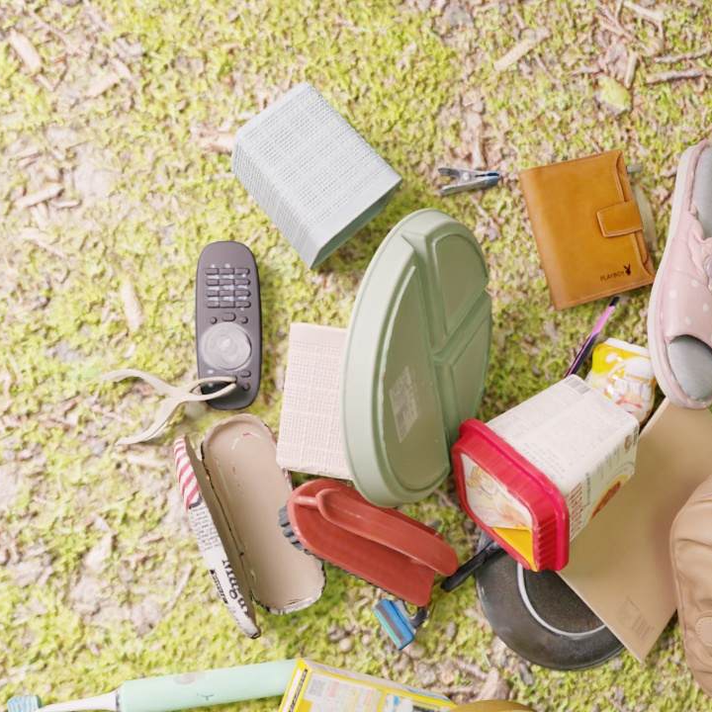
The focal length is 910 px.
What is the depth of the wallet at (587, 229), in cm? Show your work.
Edge pixels: (575, 159), (611, 296)
Real size across the view ≈ 13.0 cm
Size in the image = √((611 - 575)² + (296 - 159)²) = 142 px
Distance from the camera = focal length × real size / size in the image = 910 × 13.0 / 142 = 83.3 cm
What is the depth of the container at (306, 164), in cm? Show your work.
Edge pixels: (261, 111), (358, 231)
Real size across the view ≈ 12.4 cm
Size in the image = √((358 - 261)² + (231 - 111)²) = 154 px
Distance from the camera = focal length × real size / size in the image = 910 × 12.4 / 154 = 73.3 cm
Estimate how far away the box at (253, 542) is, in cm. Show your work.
Edge pixels: (214, 425), (286, 614)
Real size across the view ≈ 15.4 cm
Size in the image = √((286 - 214)² + (614 - 425)²) = 202 px
Distance from the camera = focal length × real size / size in the image = 910 × 15.4 / 202 = 69.4 cm
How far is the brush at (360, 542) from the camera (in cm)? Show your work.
Edge pixels: (292, 492), (454, 573)
Real size across the view ≈ 13.9 cm
Size in the image = √((454 - 292)² + (573 - 492)²) = 181 px
Distance from the camera = focal length × real size / size in the image = 910 × 13.9 / 181 = 69.9 cm
